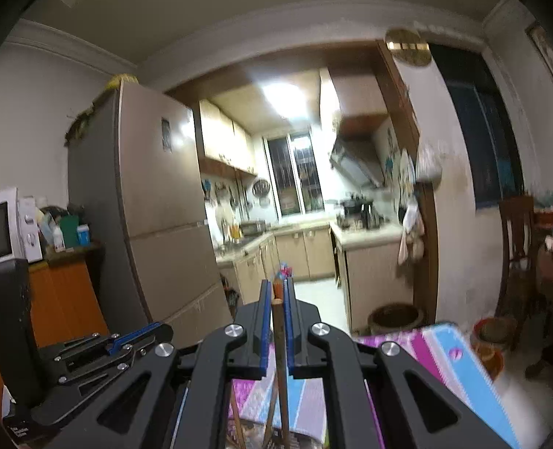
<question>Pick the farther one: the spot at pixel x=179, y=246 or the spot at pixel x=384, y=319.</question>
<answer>The spot at pixel x=384, y=319 sits farther back.</answer>
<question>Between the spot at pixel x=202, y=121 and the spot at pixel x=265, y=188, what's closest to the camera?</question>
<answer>It looks like the spot at pixel x=202, y=121 is nearer.</answer>
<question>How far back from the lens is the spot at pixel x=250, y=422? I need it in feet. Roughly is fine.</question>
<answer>Estimated at 1 ft.</answer>
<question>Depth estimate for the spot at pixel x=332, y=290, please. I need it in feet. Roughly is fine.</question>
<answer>Depth: 8 ft.</answer>
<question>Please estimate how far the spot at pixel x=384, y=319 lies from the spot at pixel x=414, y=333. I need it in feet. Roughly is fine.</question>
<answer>Straight line: 4 ft.</answer>
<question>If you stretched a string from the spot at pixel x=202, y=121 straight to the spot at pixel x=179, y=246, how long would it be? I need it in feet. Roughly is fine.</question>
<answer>About 4 ft.</answer>
